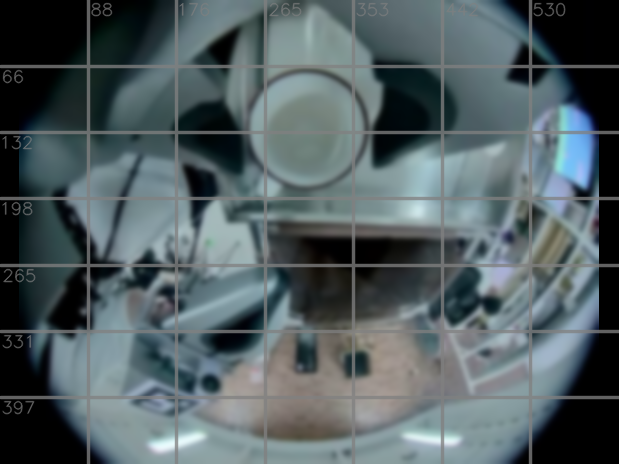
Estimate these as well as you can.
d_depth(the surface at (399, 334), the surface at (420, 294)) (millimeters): 2085
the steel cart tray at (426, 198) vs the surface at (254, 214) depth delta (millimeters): 60
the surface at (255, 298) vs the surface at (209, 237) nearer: surface at (255, 298)
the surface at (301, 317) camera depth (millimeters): 314
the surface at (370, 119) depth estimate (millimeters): 132
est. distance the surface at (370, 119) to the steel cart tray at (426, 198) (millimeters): 151
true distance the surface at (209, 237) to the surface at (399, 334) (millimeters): 4157
